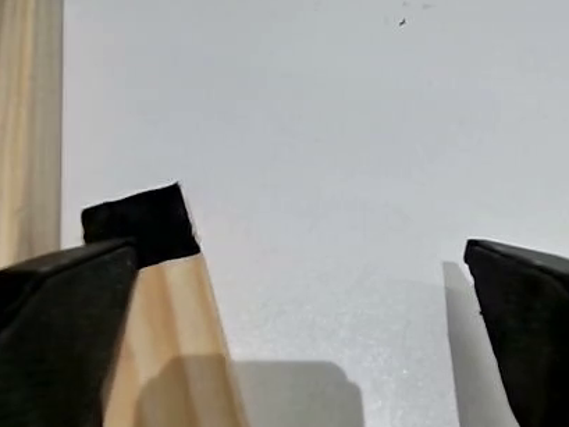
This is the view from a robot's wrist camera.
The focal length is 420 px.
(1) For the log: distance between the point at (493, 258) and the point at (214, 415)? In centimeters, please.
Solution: 6.7
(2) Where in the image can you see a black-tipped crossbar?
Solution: (188, 367)
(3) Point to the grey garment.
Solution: Not visible
